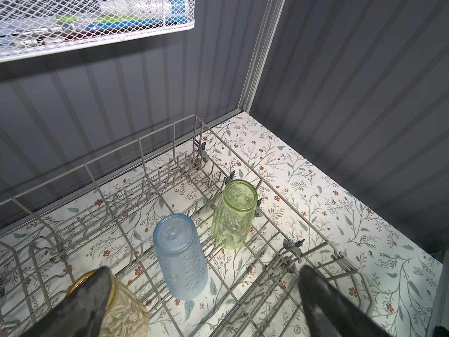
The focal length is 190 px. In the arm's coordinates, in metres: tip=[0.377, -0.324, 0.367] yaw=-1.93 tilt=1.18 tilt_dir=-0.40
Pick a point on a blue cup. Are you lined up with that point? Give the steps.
Blue cup: at (176, 242)
Where the gripper would land if lowered vertically: (186, 323)
Gap right in the picture: about -0.023 m
Gap up in the picture: about 0.077 m
Picture right, in the arm's axes = (cos(yaw), sin(yaw)) = (cos(-1.93), sin(-1.93)) = (-0.352, -0.936)
Picture up, in the arm's axes = (-sin(yaw), cos(yaw)) = (0.936, -0.352)
Move = gap right * picture right + gap up * picture up = -0.023 * (-0.352, -0.936) + 0.077 * (0.936, -0.352) = (0.080, -0.006) m
Target = tip + move = (0.377, -0.324) + (0.080, -0.006) = (0.457, -0.330) m
Length of the move = sqrt(0.080^2 + (-0.006)^2) = 0.080 m
Lined up (within 0.02 m)? 0.080 >= 0.02, so no
